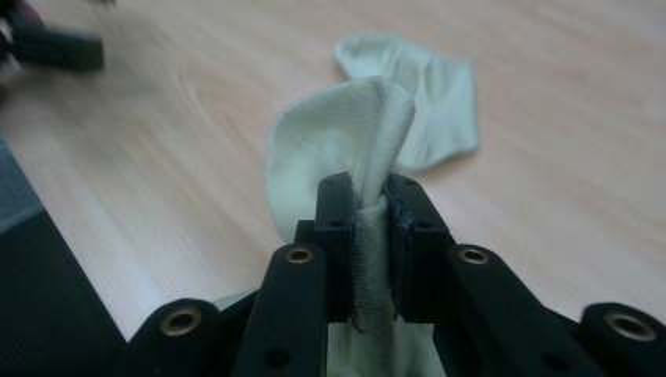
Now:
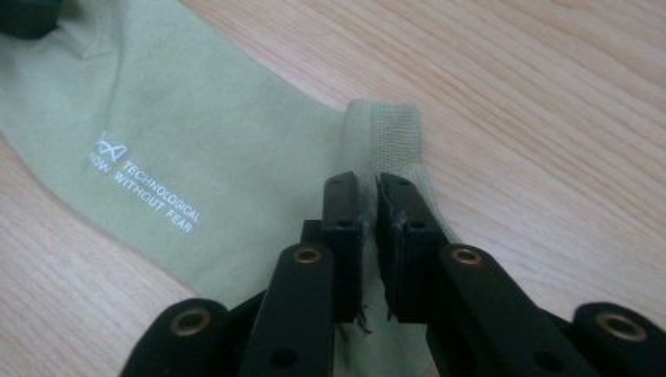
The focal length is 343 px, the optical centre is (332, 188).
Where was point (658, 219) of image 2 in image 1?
out of view
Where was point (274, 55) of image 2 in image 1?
hidden
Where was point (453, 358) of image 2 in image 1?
on the gripper
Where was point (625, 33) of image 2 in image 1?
out of view
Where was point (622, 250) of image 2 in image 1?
out of view
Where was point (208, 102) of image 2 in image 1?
hidden
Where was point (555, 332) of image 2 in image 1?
on the gripper
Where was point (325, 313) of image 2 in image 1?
on the gripper
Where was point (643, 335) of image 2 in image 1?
on the gripper
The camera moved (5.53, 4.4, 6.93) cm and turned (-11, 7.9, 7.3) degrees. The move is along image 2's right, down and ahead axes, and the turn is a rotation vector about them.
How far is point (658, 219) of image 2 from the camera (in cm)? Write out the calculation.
In image 1: out of view, so can't triangulate
Depth by eye ≈ 12.1 cm
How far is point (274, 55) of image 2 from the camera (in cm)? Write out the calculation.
In image 1: hidden, so can't triangulate
Depth by eye ≈ 13.6 cm
